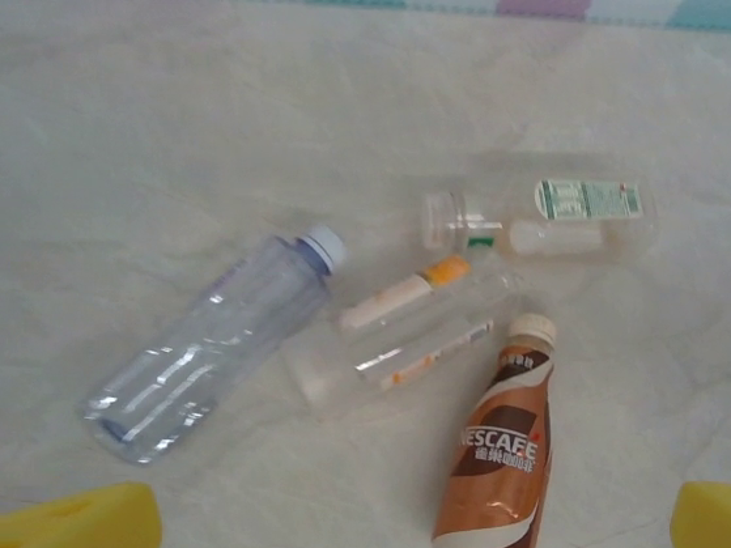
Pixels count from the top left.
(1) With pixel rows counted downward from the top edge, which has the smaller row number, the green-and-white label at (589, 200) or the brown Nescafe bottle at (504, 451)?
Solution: the green-and-white label
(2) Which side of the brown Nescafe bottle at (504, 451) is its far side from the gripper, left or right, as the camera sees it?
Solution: right
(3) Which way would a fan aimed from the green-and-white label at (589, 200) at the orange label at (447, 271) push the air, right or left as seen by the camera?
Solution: left
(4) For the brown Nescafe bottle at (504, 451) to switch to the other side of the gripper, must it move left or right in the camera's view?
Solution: left
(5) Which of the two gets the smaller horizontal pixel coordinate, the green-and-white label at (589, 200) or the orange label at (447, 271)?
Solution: the orange label
